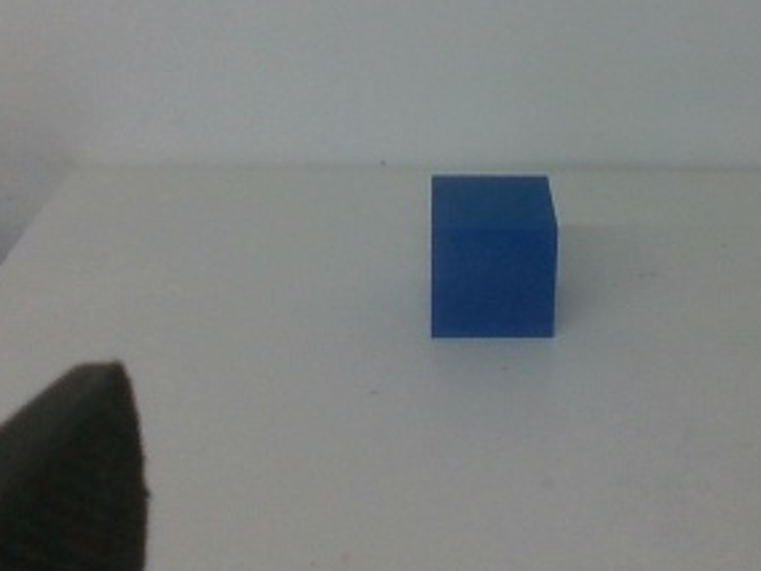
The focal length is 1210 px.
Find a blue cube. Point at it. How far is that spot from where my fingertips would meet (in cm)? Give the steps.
Where the fingertips would meet: at (531, 423), depth ≈ 11.9 cm
Blue cube: at (494, 258), depth ≈ 47.8 cm
Ahead = object depth − fingertip depth = 47.8 − 11.9 = 35.9 cm
Right of the fingertips ≈ -0.3 cm
Down from the fingertips ≈ 2.1 cm
Distance = √(ahead² + right² + down²) = √(35.9² + (-0.3)² + 2.1²) = 36.0 cm
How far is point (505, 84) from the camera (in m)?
0.635
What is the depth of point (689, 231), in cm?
58.7
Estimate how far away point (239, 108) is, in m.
0.642
